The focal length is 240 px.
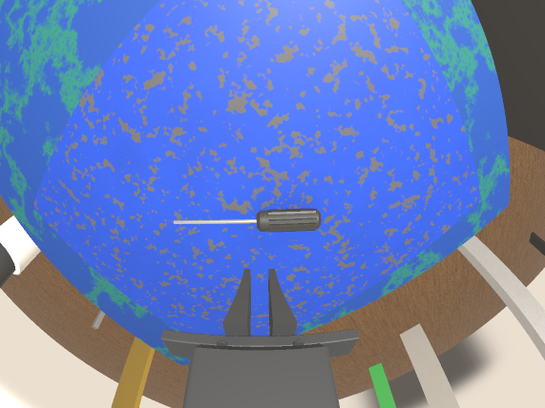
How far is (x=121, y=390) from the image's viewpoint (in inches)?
44.40

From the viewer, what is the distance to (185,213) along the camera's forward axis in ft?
0.689

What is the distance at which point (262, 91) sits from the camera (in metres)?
0.166

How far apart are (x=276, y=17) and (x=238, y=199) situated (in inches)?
6.08

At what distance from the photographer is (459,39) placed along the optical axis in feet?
0.460

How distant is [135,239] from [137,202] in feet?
0.156

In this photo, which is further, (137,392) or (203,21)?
(137,392)

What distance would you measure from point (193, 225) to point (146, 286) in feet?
0.400

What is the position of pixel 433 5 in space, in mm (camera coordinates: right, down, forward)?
(151, -179, 127)

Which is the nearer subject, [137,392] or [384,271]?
[384,271]

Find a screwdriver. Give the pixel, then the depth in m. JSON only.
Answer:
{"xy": [275, 220], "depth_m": 0.197}

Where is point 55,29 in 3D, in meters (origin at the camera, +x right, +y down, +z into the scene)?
(-0.207, -0.166, 0.112)

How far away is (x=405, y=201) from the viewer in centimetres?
21.7

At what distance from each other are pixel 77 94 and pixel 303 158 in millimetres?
217

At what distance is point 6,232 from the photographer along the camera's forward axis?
0.212 m

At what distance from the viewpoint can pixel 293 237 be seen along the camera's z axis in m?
0.228

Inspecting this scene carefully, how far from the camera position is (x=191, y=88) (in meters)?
0.161

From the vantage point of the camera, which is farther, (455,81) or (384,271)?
(384,271)
